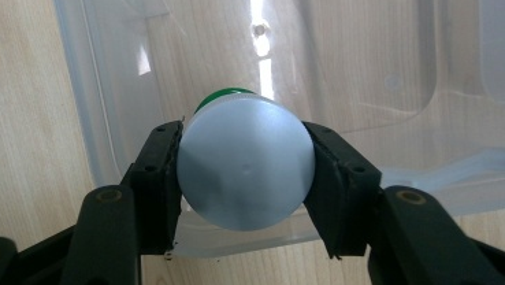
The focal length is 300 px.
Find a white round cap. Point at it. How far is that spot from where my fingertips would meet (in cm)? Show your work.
Where the fingertips would meet: at (237, 148), depth: about 11.2 cm
White round cap: at (245, 163), depth: about 8.4 cm
Ahead = object depth - fingertip depth = 8.4 - 11.2 = -2.8 cm
Right of the fingertips: about 0.0 cm
Down from the fingertips: about 0.2 cm
Distance = sqrt(ahead^2 + right^2 + down^2) = sqrt((-2.8)^2 + 0.0^2 + 0.2^2) = 2.8 cm
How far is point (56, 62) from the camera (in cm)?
18.1
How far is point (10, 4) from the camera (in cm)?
17.6
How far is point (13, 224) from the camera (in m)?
0.20
